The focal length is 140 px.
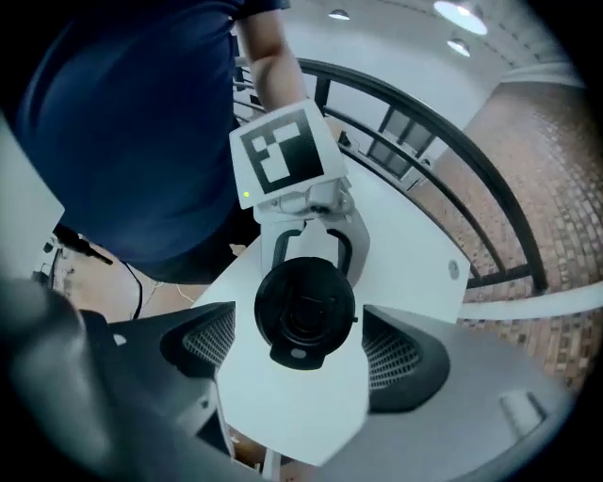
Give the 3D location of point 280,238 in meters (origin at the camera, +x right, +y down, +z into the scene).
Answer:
(-0.025, 0.003, 0.162)

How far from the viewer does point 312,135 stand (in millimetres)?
91

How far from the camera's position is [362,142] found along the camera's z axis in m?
3.040

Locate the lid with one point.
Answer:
(306, 312)

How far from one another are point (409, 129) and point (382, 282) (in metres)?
4.086

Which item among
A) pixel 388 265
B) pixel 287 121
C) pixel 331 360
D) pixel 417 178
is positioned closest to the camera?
pixel 287 121

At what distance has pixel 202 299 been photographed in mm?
253

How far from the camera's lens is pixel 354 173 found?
404 mm

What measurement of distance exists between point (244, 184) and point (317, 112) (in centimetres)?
8.1

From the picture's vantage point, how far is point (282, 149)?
97mm

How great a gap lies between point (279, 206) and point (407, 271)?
0.356m

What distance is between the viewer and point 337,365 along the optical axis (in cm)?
23.0

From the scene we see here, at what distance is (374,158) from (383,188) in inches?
146.66

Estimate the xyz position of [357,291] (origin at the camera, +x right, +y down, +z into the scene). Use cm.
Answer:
(12.3, 12.2, 28.8)

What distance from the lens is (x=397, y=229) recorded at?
13.53 inches

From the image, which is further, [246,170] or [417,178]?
[417,178]

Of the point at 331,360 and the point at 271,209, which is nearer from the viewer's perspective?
the point at 271,209

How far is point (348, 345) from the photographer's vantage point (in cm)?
24.6
